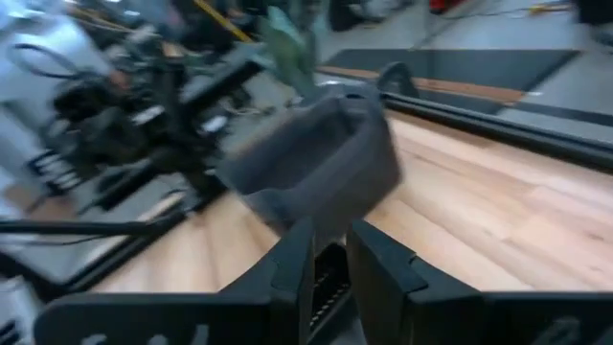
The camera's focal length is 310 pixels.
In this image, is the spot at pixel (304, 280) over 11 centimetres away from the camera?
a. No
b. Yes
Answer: a
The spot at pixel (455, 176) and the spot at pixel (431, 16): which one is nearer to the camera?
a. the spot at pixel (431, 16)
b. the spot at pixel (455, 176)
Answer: b
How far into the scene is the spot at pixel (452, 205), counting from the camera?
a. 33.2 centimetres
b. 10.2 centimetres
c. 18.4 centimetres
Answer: a
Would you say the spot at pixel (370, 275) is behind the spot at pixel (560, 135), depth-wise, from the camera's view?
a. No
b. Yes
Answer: a
